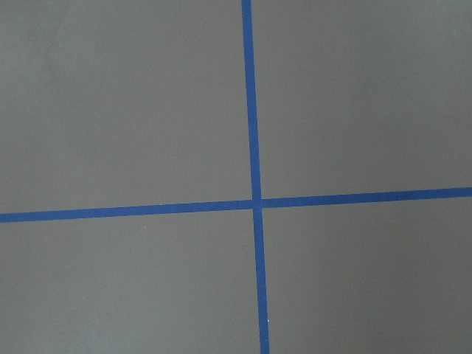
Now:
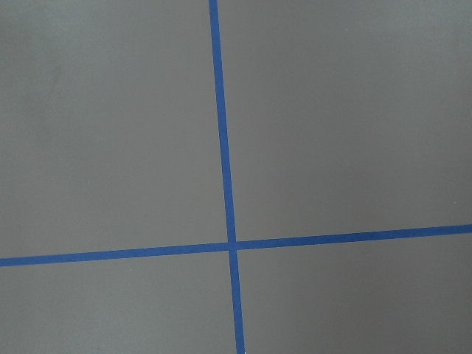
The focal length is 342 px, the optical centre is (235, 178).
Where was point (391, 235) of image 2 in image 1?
[430, 195]
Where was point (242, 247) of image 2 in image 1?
[267, 205]
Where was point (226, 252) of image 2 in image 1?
[250, 210]
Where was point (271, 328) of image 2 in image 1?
[296, 293]
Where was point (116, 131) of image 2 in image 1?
[130, 74]
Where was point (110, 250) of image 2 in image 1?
[122, 206]
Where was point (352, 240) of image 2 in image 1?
[388, 200]
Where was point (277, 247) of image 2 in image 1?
[306, 206]
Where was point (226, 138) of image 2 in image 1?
[253, 84]
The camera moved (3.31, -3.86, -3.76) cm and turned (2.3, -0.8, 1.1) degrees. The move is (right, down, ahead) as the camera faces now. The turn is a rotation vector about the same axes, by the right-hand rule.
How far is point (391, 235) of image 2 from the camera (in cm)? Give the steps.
In image 1: (430, 195)
Lens distortion: small
Corrected for the turn = (430, 195) rotated by (-2.3, 0.8, -1.1) degrees = (437, 205)
Parallax in x = 437 - 391 = 46 px
Pixels from centre = 437 - 235 = 202 px
Depth = (focal length * move right - pixels from centre * move ahead) / parallax = (342 * 3.31 - 202 * (-3.76)) / 46 = (1132.02 - (-759.52)) / 46 = 1891.54 / 46 = 41.1 cm
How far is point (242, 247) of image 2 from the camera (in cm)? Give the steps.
In image 1: (267, 205)
Lens distortion: small
Corrected for the turn = (267, 205) rotated by (-2.3, 0.8, -1.1) degrees = (273, 218)
Parallax in x = 273 - 242 = 31 px
Pixels from centre = 273 - 235 = 38 px
Depth = (focal length * move right - pixels from centre * move ahead) / parallax = (342 * 3.31 - 38 * (-3.76)) / 31 = (1132.02 - (-142.88)) / 31 = 1274.9 / 31 = 41.1 cm
